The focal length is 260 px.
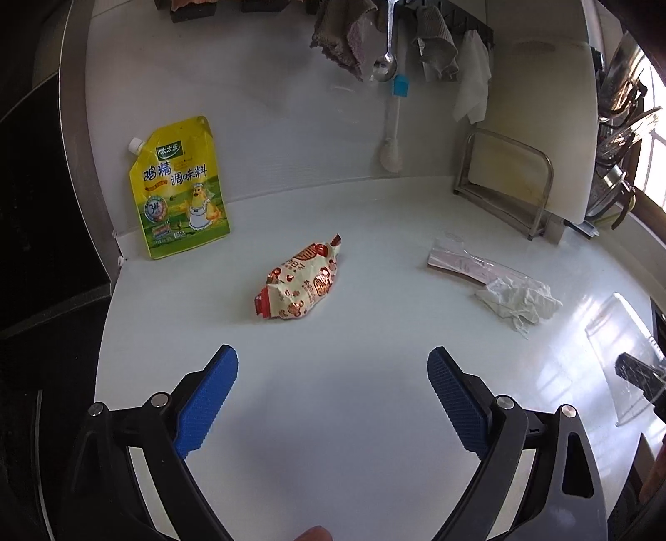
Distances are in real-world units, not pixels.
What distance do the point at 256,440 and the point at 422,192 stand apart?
50.6 centimetres

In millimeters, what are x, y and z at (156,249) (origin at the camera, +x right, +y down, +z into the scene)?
(-244, -41, 290)

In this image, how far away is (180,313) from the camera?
0.225 metres

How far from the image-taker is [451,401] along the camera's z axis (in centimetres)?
8.3

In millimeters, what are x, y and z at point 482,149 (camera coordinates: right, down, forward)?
(312, -271, 418)

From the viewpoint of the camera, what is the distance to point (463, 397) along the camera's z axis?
0.075m

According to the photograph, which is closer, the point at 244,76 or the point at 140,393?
the point at 140,393

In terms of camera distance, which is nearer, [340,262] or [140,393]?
[140,393]

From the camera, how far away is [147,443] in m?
0.045

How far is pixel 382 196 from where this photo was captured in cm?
44.8

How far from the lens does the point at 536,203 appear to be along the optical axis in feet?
1.124

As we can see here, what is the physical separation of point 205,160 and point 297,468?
0.348 metres

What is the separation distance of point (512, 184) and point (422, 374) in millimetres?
427

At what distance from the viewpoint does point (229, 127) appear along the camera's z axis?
0.278 meters

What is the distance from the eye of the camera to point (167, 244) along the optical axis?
29.4 centimetres

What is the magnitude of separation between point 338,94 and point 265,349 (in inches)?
14.07

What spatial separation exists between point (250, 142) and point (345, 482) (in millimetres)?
385

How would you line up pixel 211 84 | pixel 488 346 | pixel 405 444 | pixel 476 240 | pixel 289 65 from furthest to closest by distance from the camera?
pixel 476 240, pixel 289 65, pixel 211 84, pixel 488 346, pixel 405 444

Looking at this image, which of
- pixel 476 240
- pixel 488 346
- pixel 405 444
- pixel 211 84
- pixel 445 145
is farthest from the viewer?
pixel 445 145

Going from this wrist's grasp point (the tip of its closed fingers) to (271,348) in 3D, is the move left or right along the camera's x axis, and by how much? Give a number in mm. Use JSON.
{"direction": "left", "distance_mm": 51}

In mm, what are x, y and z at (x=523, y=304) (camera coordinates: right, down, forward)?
(206, 28, 220)

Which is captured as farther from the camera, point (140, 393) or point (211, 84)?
point (211, 84)

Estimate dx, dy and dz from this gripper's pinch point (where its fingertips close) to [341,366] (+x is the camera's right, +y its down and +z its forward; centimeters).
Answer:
(0.7, 3.4, 6.1)

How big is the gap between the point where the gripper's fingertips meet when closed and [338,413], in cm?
6.7

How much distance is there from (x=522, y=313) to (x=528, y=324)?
21 mm

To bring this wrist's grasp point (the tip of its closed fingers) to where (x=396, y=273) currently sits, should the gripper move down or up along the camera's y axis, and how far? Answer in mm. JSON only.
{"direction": "up", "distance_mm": 41}

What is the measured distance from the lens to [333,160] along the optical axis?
37.8 cm
